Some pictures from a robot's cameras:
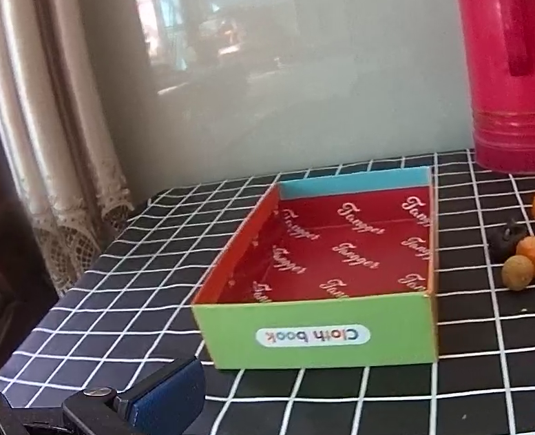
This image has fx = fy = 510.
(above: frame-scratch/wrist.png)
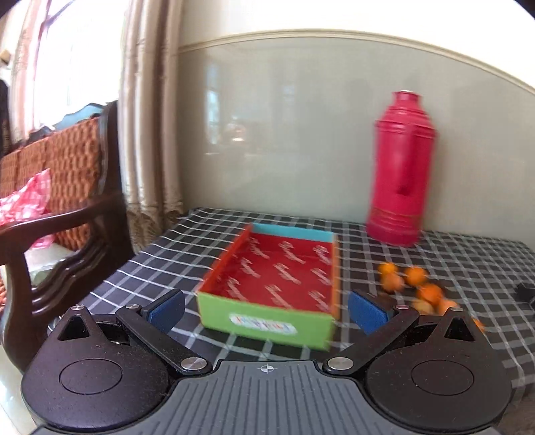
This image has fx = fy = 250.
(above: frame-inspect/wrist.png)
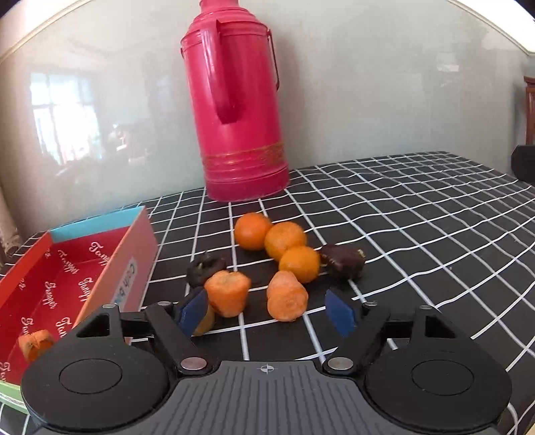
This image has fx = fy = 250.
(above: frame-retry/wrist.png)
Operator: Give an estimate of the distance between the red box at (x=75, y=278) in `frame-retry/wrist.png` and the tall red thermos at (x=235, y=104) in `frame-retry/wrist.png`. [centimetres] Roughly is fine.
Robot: 32 centimetres
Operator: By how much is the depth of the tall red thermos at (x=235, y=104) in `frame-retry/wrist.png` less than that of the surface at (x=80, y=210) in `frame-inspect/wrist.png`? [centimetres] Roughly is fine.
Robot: 24 centimetres
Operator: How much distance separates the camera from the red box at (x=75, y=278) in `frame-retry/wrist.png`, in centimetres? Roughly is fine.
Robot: 24 centimetres
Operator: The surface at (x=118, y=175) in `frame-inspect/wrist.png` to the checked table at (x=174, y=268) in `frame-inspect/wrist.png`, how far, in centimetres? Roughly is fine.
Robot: 50 centimetres
